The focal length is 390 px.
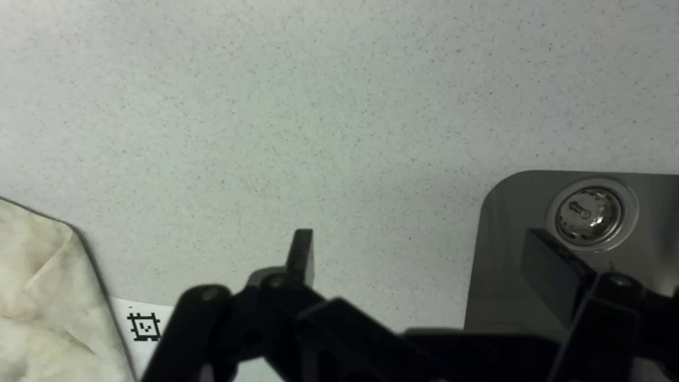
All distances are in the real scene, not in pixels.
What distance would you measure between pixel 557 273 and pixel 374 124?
25.0 centimetres

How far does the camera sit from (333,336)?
0.09 m

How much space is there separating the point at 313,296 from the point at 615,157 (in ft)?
1.16

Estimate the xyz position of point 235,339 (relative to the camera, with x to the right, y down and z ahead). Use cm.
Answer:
(-3.0, 4.3, 11.2)

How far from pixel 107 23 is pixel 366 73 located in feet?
0.81

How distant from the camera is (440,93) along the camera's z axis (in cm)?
34.7

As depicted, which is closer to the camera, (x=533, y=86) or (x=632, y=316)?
(x=632, y=316)

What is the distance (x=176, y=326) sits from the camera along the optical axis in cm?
9.6

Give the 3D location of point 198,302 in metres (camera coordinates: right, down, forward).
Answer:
(-0.038, 0.030, 0.104)

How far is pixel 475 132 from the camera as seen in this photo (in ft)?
1.16

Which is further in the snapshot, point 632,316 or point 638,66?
point 638,66

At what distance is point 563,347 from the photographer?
8.0 cm

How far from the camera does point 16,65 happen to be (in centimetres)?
38.8

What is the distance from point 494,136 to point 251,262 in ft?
0.92

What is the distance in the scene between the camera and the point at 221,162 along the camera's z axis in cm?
39.4

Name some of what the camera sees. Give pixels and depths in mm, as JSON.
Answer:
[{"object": "sink", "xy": [504, 223], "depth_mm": 380}]

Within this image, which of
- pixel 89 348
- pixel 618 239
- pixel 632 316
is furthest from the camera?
pixel 89 348

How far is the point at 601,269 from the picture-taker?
384mm
